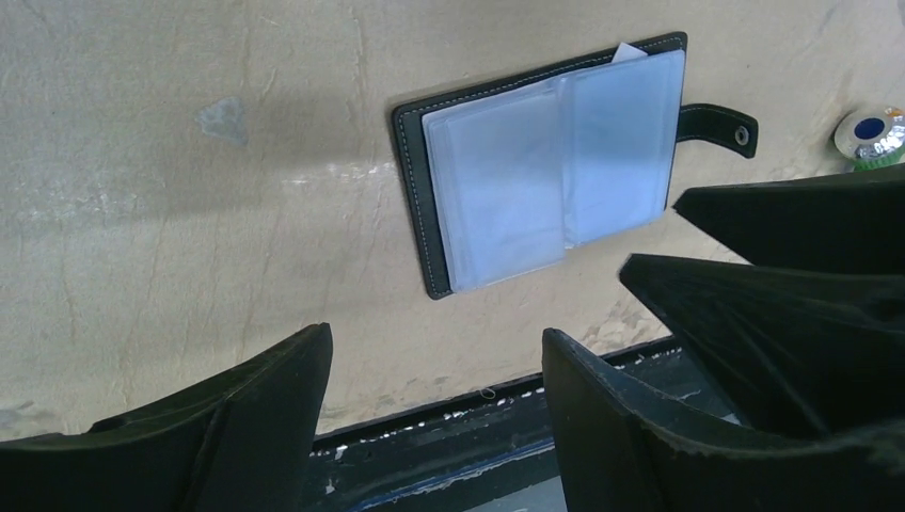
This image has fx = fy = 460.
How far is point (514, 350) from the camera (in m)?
0.301
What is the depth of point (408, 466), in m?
0.308
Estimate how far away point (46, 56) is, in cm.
13.7
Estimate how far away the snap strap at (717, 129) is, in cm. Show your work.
True size ≈ 1.9 cm
Endpoints: (714, 143), (723, 107)
Size in pixels = √((723 - 714)² + (143 - 107)²) = 37 px
Distance from the camera = focal length × true size / size in pixels = 460 × 1.9 / 37 = 23.6 cm
